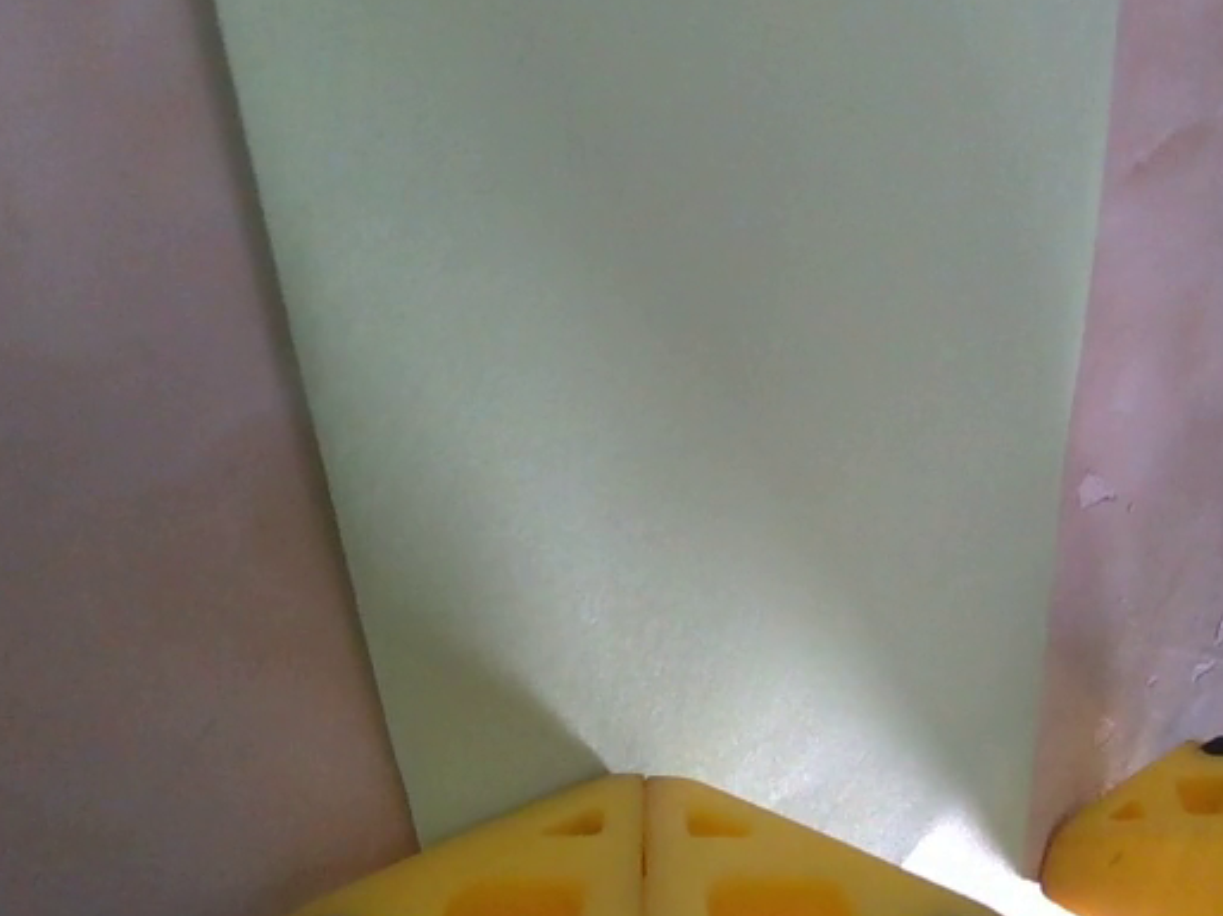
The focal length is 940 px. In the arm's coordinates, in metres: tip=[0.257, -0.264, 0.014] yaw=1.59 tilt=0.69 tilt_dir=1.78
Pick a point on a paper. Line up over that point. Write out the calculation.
Paper: at (681, 220)
Spot straight below the gripper: (637, 819)
Gap right in the picture ≈ 0.003 m
Gap up in the picture ≈ 0.058 m
Picture right, in the arm's axes = (cos(yaw), sin(yaw)) = (cos(1.59), sin(1.59)) = (-0.019, 1.000)
Picture up, in the arm's axes = (-sin(yaw), cos(yaw)) = (-1.000, -0.019)
Move = gap right × picture right + gap up × picture up = 0.003 × (-0.019, 1.000) + 0.058 × (-1.000, -0.019) = (-0.058, 0.002) m
Target = tip + move = (0.257, -0.264) + (-0.058, 0.002) = (0.199, -0.262) m
Distance to move = √((-0.058)² + 0.002²) = 0.058 m
Lined up to begin with (within 0.02 m)? 0.058 ≥ 0.02, so no
